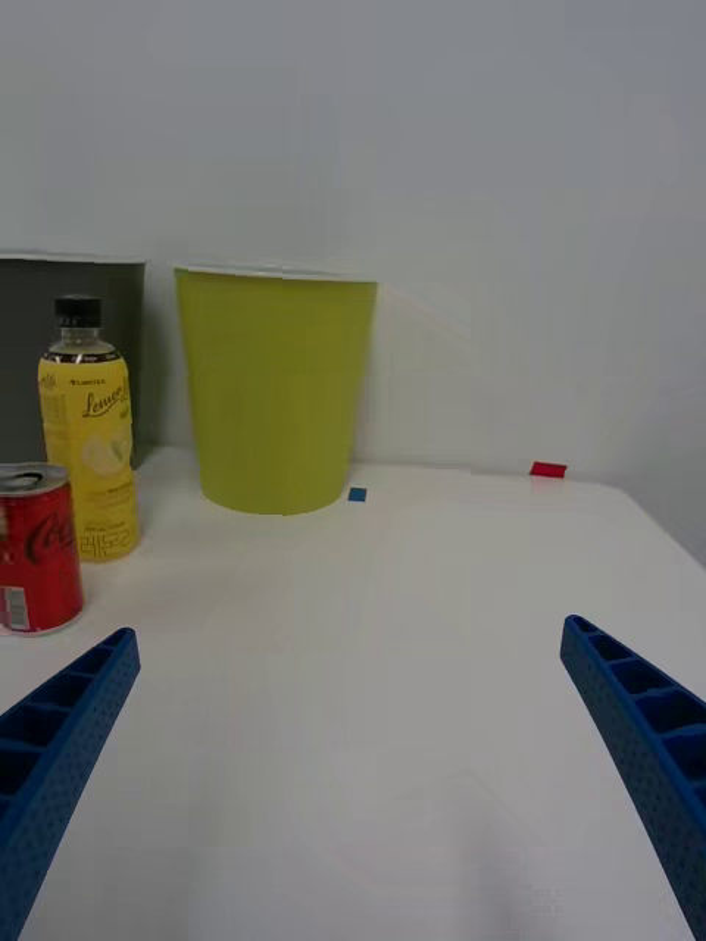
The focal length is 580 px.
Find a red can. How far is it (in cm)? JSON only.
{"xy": [40, 574], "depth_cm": 36.2}
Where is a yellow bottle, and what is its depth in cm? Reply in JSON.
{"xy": [84, 393], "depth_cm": 41.6}
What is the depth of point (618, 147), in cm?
58.2
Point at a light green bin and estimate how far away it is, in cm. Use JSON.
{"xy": [272, 384], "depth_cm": 52.0}
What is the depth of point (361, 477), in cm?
68.9
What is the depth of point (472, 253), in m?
0.632
